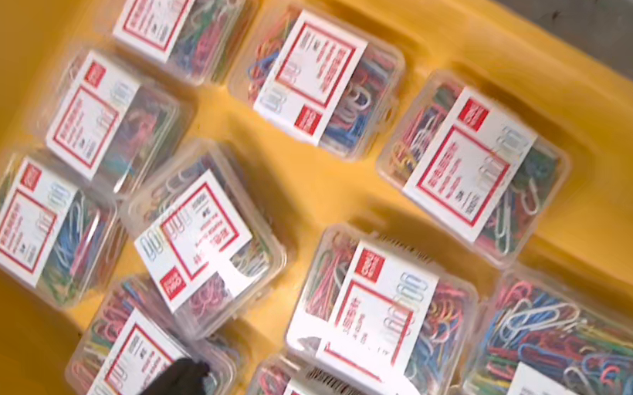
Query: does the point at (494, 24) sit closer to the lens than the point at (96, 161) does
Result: yep
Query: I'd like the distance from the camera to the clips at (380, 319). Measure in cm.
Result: about 21.9 centimetres
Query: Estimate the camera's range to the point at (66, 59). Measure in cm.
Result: about 29.7 centimetres
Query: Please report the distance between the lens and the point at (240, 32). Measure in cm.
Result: about 26.8 centimetres
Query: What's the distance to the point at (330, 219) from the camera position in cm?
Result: about 25.6 centimetres
